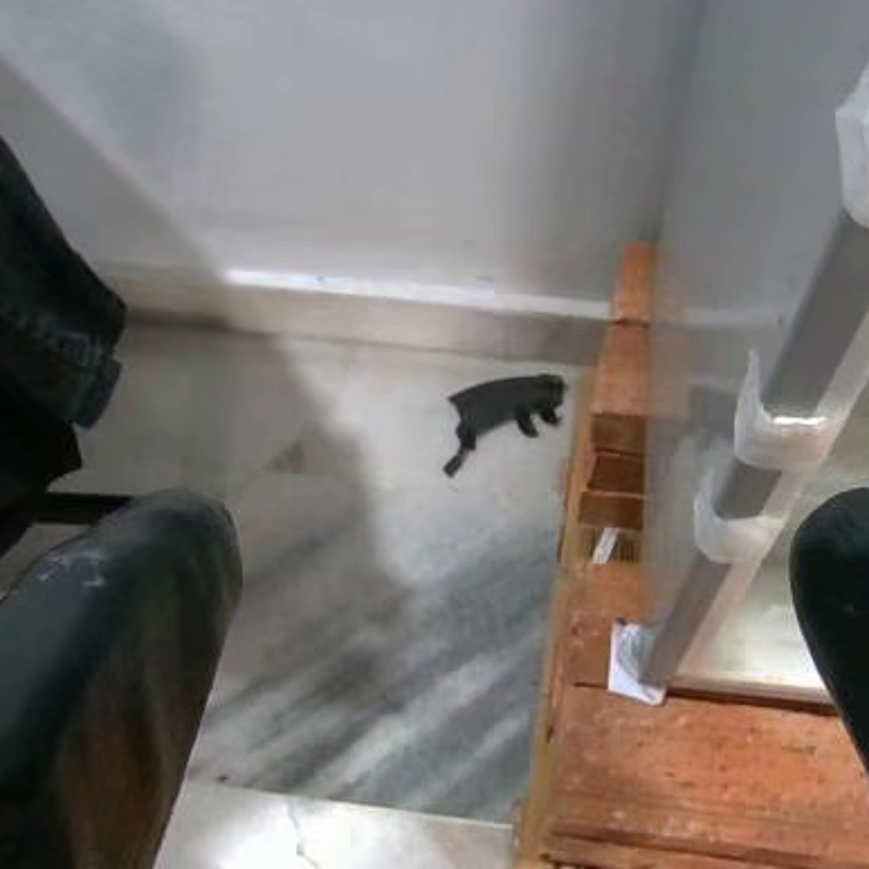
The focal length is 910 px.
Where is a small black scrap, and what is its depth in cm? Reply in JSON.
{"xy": [515, 400], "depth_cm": 96.0}
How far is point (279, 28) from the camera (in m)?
0.72
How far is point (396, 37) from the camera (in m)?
0.71
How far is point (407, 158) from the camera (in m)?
0.80
